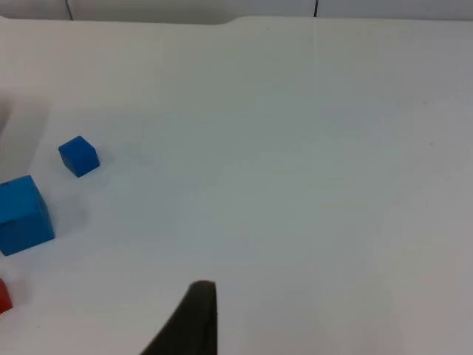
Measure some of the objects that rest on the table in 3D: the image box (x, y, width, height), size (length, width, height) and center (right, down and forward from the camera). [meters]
small blue cube: [58, 136, 42, 42], [0.034, 0.031, 0.029], [-0.177, -0.020, 0.513] m

